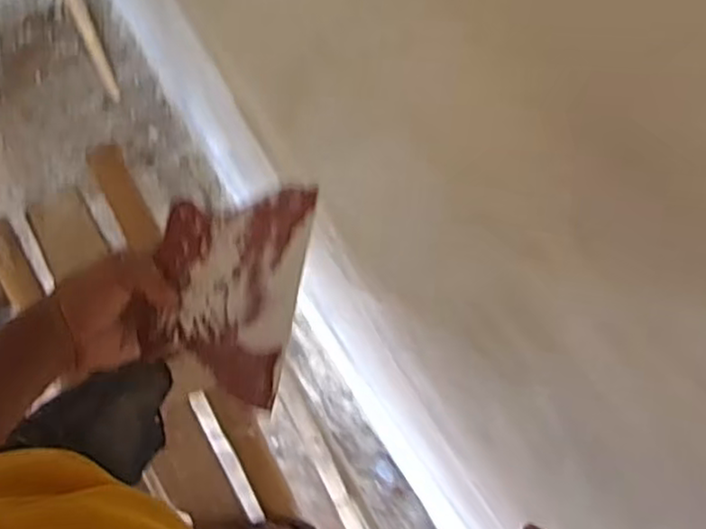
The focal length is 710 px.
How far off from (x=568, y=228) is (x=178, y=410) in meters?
0.991

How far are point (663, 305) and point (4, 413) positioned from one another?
407 mm

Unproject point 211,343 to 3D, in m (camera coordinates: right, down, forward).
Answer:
(-0.109, 0.061, 0.527)

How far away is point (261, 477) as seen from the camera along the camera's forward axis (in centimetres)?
131.5

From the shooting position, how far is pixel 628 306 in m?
0.448

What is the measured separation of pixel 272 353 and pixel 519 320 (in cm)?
23.5

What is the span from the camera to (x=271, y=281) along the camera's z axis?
20.59 inches

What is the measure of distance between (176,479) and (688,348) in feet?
3.517

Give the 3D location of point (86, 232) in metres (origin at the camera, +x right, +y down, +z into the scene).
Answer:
(-0.506, -0.061, 1.278)

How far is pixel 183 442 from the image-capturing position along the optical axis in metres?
1.293

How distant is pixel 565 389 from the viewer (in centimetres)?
63.8

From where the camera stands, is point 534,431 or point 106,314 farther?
point 534,431

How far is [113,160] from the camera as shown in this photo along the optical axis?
4.094 ft

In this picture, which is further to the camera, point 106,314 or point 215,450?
point 215,450

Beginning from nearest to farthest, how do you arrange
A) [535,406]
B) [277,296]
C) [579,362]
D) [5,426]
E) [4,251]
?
1. [5,426]
2. [277,296]
3. [579,362]
4. [535,406]
5. [4,251]

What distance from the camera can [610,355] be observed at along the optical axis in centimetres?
51.1

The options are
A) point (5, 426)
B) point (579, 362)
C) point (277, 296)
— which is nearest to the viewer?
point (5, 426)

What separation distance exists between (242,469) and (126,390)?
0.674 metres

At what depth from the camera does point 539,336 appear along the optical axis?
24.25 inches

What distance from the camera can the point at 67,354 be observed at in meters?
0.497

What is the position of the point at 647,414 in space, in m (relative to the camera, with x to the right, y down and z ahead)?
(0.196, 0.103, 0.519)

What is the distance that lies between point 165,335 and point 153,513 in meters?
0.140

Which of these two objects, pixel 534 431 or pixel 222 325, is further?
pixel 534 431
